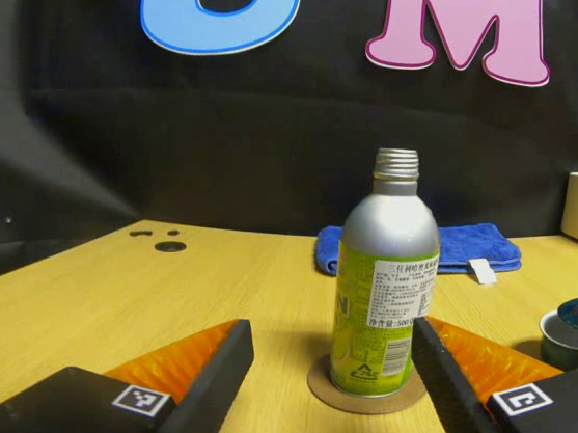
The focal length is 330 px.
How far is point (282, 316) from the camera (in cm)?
31.6
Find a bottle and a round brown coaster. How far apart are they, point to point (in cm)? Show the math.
Bottle: pixel (390, 229), depth ≈ 17.3 cm
Round brown coaster: pixel (345, 401), depth ≈ 18.3 cm
Offset across the image ≈ 15.2 cm
Depth offset = 18.3 - 17.3 = 1.0 cm
Distance = √(offset across the image² + depth offset²) = √(15.2² + 1.0²) = 15.2 cm
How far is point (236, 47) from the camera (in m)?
0.482
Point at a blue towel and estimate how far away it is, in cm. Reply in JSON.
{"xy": [473, 240], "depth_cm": 51.7}
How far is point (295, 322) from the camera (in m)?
0.305
